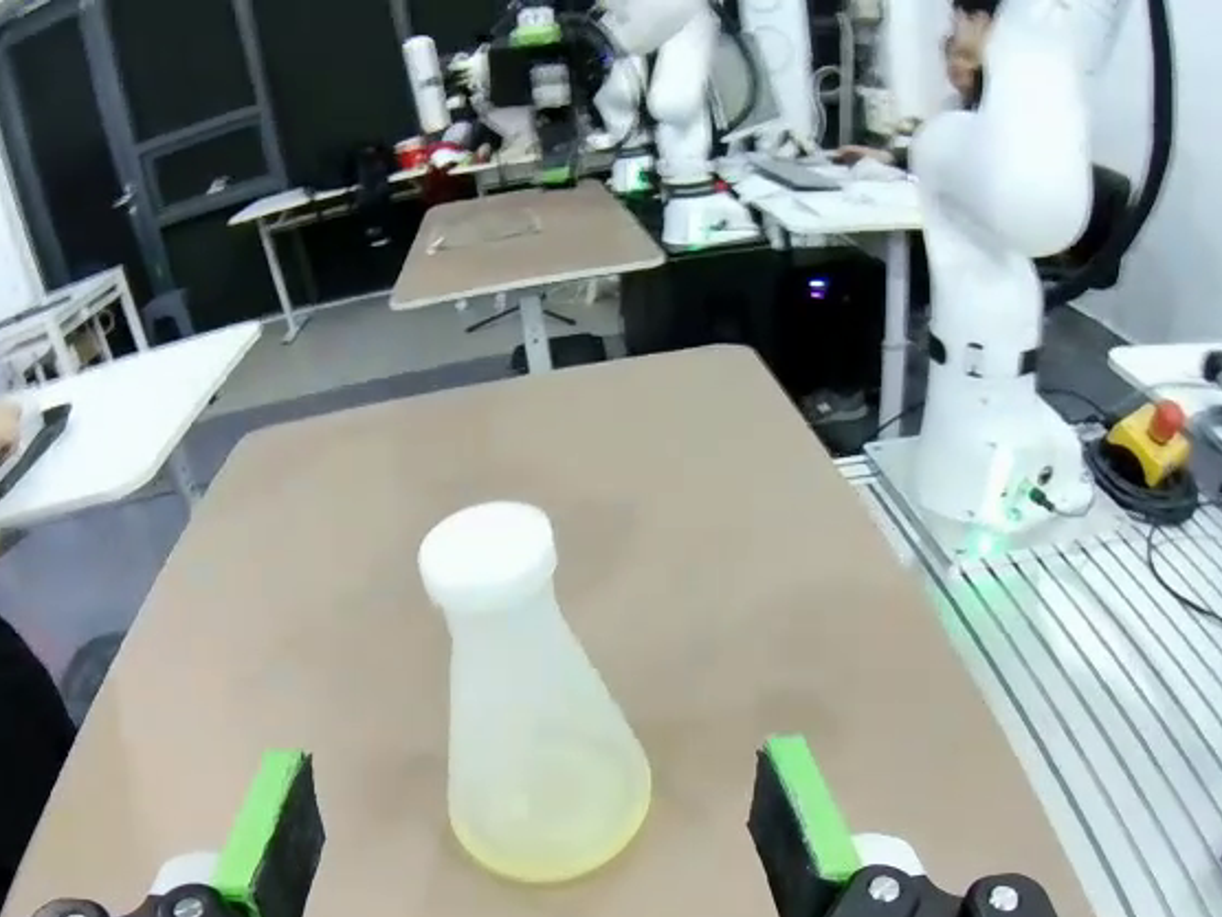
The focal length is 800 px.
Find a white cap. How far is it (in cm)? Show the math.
Position in the image: (486, 555)
Endpoints: (420, 572), (552, 539)
Span in the image = √((552 − 420)² + (572 − 539)²) = 136 px
Physical span ≈ 5.1 cm
Depth = focal length × physical span / span in the image = 800 × 5.1 / 136 = 30.0 cm
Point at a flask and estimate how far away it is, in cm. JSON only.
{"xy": [550, 770], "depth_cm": 33.2}
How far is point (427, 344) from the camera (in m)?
3.537
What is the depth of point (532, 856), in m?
0.352
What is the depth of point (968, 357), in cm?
64.2
